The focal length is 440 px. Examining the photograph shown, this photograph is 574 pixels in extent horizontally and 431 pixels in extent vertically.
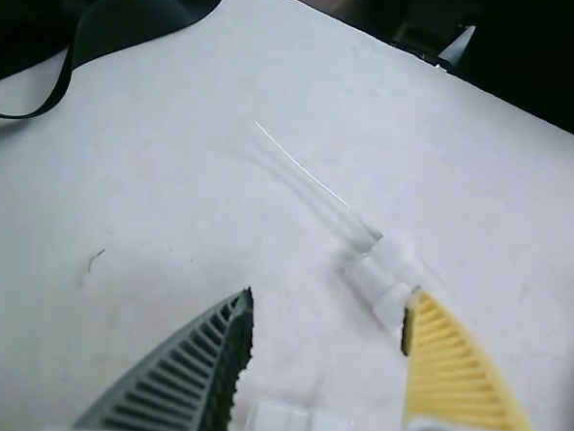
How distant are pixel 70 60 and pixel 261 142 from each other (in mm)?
130

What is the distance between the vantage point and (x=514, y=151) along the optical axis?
0.36 metres

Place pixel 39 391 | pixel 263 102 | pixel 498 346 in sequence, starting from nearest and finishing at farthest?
pixel 39 391 → pixel 498 346 → pixel 263 102

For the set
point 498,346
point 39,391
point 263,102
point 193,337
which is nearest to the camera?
point 193,337

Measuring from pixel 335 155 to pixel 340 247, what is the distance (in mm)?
79

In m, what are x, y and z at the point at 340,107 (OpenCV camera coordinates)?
(0.042, -0.086, 0.346)

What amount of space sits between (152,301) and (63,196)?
8.1cm

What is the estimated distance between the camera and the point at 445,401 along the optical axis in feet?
0.29

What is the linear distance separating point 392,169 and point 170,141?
154mm

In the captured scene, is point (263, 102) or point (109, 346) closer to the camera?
point (109, 346)

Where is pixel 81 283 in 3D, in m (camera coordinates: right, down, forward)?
(-0.099, 0.033, 0.211)

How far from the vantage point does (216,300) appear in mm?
220

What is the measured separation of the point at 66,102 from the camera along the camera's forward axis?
0.929 feet

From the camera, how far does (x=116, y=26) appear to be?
312 mm

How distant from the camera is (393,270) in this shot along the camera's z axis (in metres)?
0.25

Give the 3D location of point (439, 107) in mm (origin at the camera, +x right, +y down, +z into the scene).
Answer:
(131, -93, 375)

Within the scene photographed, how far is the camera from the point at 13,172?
0.24 meters

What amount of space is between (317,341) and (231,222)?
0.08m

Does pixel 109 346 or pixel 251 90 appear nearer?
pixel 109 346

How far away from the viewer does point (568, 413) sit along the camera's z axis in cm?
22.4

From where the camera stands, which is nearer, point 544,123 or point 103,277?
point 103,277

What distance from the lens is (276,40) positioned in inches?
15.19

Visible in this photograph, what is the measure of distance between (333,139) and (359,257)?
10.5 cm
